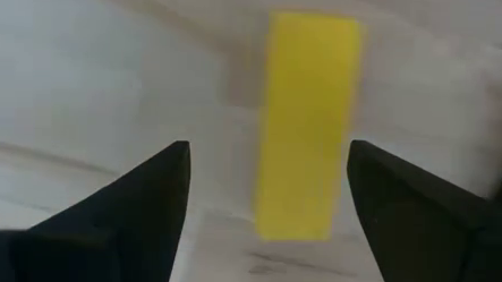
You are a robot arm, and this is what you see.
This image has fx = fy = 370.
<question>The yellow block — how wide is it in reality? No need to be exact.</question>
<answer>1 inch.</answer>
